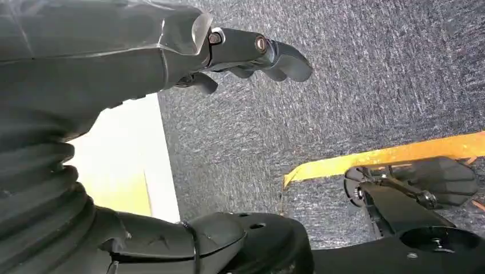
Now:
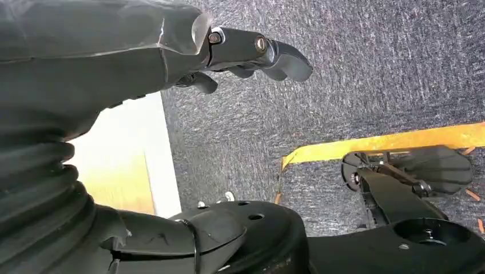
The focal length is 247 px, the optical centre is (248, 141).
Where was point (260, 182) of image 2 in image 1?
[262, 201]
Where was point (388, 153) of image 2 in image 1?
[390, 166]
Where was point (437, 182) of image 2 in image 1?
[442, 194]
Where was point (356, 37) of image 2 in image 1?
[349, 55]
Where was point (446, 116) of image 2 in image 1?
[445, 127]
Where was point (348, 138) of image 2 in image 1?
[348, 153]
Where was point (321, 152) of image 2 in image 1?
[323, 168]
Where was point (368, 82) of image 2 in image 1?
[364, 97]
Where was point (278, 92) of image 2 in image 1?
[277, 110]
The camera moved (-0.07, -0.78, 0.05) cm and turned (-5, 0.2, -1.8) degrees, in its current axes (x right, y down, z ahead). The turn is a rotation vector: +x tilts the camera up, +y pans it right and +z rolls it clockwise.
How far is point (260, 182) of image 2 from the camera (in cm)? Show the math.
Match in image 1: (262, 201)
Lens distortion: small
Corrected for the turn = (262, 201) rotated by (5, -0.2, 1.8) degrees = (259, 179)
Disparity in y = 179 - 182 = -3 px, too small to triangulate
Depth by eye ≈ 73.3 cm
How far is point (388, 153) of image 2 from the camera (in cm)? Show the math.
Match in image 1: (390, 166)
Lens distortion: small
Corrected for the turn = (390, 166) rotated by (5, -0.2, 1.8) degrees = (388, 149)
Disparity in y = 149 - 153 = -4 px, too small to triangulate
Depth by eye ≈ 48.7 cm
